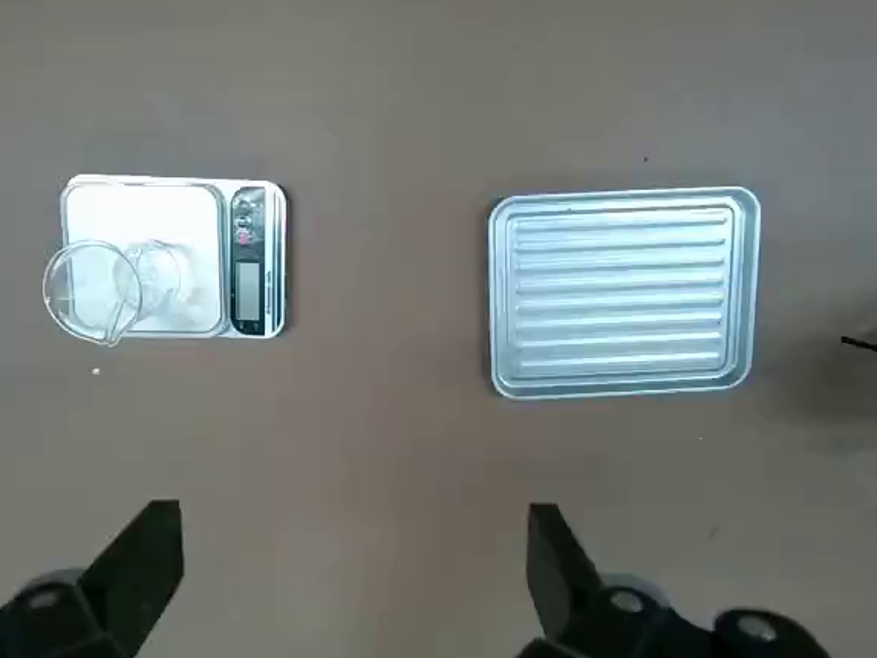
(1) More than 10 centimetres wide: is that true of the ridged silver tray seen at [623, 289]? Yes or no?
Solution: Yes.
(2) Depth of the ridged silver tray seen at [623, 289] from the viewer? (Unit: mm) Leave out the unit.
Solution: 577
